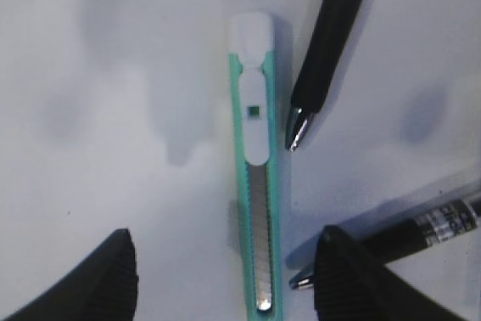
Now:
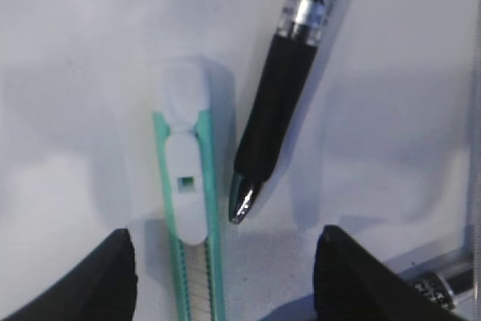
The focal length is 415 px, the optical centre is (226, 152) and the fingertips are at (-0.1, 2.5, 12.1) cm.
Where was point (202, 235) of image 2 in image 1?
[264, 157]
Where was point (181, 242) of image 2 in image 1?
[247, 163]
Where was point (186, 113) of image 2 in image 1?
[255, 54]
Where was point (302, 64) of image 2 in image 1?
[349, 12]
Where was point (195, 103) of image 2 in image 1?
[263, 45]
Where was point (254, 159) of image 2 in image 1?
[308, 93]
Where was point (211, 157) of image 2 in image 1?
[274, 90]
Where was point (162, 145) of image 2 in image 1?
[236, 81]
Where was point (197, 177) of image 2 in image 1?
[262, 107]
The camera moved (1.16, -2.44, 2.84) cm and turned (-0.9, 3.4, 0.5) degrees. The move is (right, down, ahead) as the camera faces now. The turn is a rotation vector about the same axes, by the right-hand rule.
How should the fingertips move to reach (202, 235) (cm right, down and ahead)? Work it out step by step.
Same point in image 1: (264, 157)
Lens distortion: small
With the camera's turn undone = (264, 157) rotated by (0.9, -3.4, -0.5) degrees = (239, 150)
Shift in y = 150 − 235 = -85 px
Pixels from centre = 150 − 152 = -2 px
Depth = (focal length × move down − pixels from centre × move ahead) / shift = (415 × (-2.44) − (-2) × 2.84) / (-85) = (-1012.6 − (-5.68)) / (-85) = -1006.92 / (-85) = 11.8 cm
Right of the camera = (x − centre x) × depth / focal length = (202 − 226) × 11.8 / 415 = -0.7 cm
Down from the camera = (y − centre y) × depth / focal length = (235 − 152) × 11.8 / 415 = 2.4 cm
From the fingertips = (right, down, depth) − fingertips = (-0.7, 2.4, 11.8) − (-0.1, 2.5, 12.1) = (-0.6, -0.1, -0.3) cm
Between the fingers? yes
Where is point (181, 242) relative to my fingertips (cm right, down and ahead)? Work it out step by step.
Same point in image 1: (247, 163)
Lens distortion: small
With the camera's turn undone = (247, 163) rotated by (0.9, -3.4, -0.5) degrees = (222, 156)
Shift in y = 156 − 242 = -86 px
Pixels from centre = 156 − 152 = 4 px
Depth = (focal length × move down − pixels from centre × move ahead) / shift = (415 × (-2.44) − 4 × 2.84) / (-86) = (-1012.6 − 11.36) / (-86) = -1023.96 / (-86) = 11.9 cm
Right of the camera = (x − centre x) × depth / focal length = (181 − 226) × 11.9 / 415 = -1.3 cm
Down from the camera = (y − centre y) × depth / focal length = (242 − 152) × 11.9 / 415 = 2.6 cm
From the fingertips = (right, down, depth) − fingertips = (-1.3, 2.6, 11.9) − (-0.1, 2.5, 12.1) = (-1.2, 0.1, -0.2) cm
Between the fingers? yes
